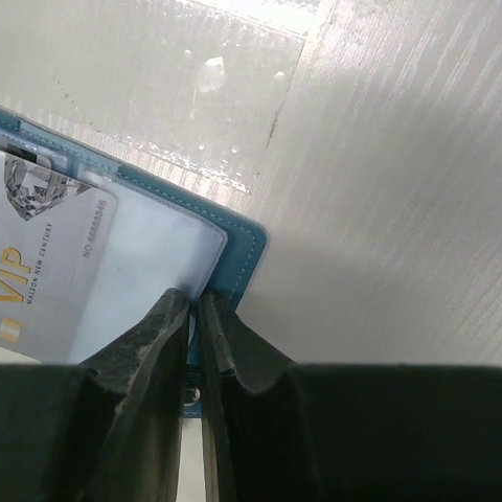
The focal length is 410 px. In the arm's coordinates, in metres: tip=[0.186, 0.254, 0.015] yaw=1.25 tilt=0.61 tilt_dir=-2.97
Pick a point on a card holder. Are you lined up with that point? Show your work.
Card holder: pixel (172, 237)
Where the gripper would land if lowered straight down: (197, 301)
Error right in the image ≈ -0.009 m
Error up in the image ≈ 0.023 m
Image right, in the arm's axes = (cos(yaw), sin(yaw)) = (cos(1.25), sin(1.25)) = (0.315, 0.949)
Image up, in the arm's axes = (-sin(yaw), cos(yaw)) = (-0.949, 0.315)
Move = error right * image right + error up * image up = -0.009 * (0.315, 0.949) + 0.023 * (-0.949, 0.315) = (-0.025, -0.001) m
Target = tip + move = (0.186, 0.254) + (-0.025, -0.001) = (0.161, 0.253) m
Distance to move = sqrt((-0.025)^2 + (-0.001)^2) = 0.025 m
Lined up (within 0.02 m)? 0.025 >= 0.02, so no
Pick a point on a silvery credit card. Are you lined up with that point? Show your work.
Silvery credit card: pixel (25, 267)
Where the gripper would land if lowered straight down: (197, 301)
Error right in the image ≈ -0.068 m
Error up in the image ≈ 0.008 m
Image right, in the arm's axes = (cos(yaw), sin(yaw)) = (cos(1.25), sin(1.25)) = (0.315, 0.949)
Image up, in the arm's axes = (-sin(yaw), cos(yaw)) = (-0.949, 0.315)
Move = error right * image right + error up * image up = -0.068 * (0.315, 0.949) + 0.008 * (-0.949, 0.315) = (-0.029, -0.062) m
Target = tip + move = (0.186, 0.254) + (-0.029, -0.062) = (0.157, 0.192) m
Distance to move = sqrt((-0.029)^2 + (-0.062)^2) = 0.068 m
Lined up (within 0.02 m)? 0.068 >= 0.02, so no
